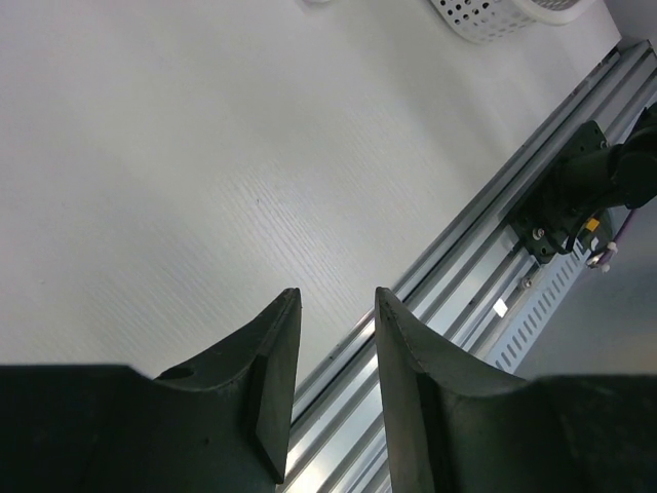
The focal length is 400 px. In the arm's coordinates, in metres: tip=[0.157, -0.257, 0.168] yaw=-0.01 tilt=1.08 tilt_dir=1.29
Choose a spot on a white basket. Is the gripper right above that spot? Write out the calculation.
White basket: at (482, 21)
Where the gripper would land: (243, 302)
Error right in the image ≈ 0.202 m
Error up in the image ≈ 0.258 m
Image right, in the arm's axes = (cos(yaw), sin(yaw)) = (cos(-0.01), sin(-0.01)) = (1.000, -0.010)
Image up, in the arm's axes = (-sin(yaw), cos(yaw)) = (0.010, 1.000)
Move = error right × image right + error up × image up = 0.202 × (1.000, -0.010) + 0.258 × (0.010, 1.000) = (0.205, 0.256) m
Goal = tip + move = (0.157, -0.257) + (0.205, 0.256) = (0.362, -0.001) m
Distance to move = √(0.205² + 0.256²) = 0.328 m
Lined up (within 0.02 m)? 0.328 ≥ 0.02, so no
